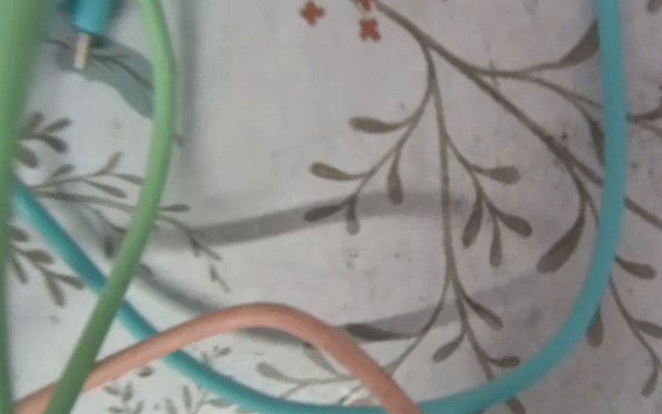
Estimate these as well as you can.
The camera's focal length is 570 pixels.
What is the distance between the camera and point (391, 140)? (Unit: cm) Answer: 10.7
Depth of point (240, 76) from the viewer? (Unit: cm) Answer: 11.3
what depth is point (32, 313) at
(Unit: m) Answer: 0.137
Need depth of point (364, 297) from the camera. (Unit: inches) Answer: 4.5
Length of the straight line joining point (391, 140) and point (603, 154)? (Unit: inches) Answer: 1.5
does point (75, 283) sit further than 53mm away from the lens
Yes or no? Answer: Yes
